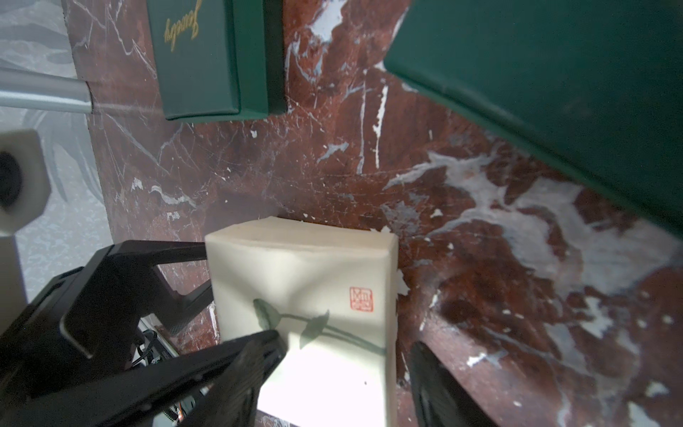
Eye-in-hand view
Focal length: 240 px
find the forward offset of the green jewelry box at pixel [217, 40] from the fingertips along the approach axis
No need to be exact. Roughly 3 inches ahead of the tips.
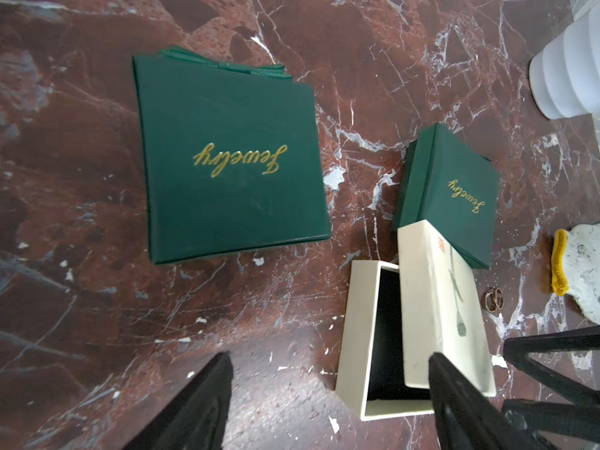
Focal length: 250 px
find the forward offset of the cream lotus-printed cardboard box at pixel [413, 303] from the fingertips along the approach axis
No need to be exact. Roughly 2 inches ahead of the tips.
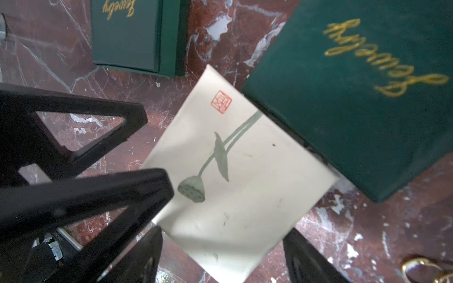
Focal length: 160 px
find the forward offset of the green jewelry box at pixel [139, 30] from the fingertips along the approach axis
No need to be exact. Roughly 3 inches ahead of the tips.
